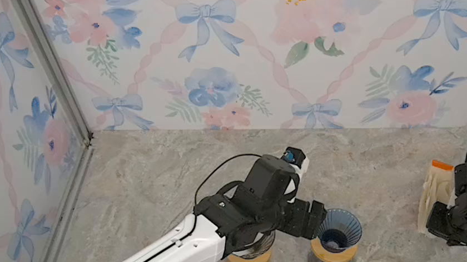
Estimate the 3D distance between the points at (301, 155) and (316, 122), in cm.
55.7
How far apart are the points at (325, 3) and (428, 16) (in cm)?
25.3
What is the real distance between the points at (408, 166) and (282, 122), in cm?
38.3
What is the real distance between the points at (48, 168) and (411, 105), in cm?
101.1
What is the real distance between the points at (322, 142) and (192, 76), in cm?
41.6
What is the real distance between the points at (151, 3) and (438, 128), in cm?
88.1
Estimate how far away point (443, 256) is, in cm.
98.4
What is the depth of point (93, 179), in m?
1.13
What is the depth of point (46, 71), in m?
1.05
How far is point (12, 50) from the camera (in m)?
0.92
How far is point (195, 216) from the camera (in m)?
0.56
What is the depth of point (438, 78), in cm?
112.6
